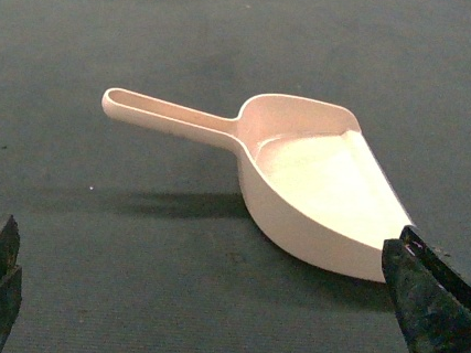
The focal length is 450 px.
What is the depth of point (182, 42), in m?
0.767
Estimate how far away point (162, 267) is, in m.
0.339
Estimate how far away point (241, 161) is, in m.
0.374
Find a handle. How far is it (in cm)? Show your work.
Location: (125, 106)
Edges: (103, 99), (233, 135)
Size in pixels = √((233 - 103)² + (135 - 99)²) = 135 px
True size ≈ 11.2 cm
Distance from the camera = focal length · true size / size in pixels = 450 · 11.2 / 135 = 37.3 cm
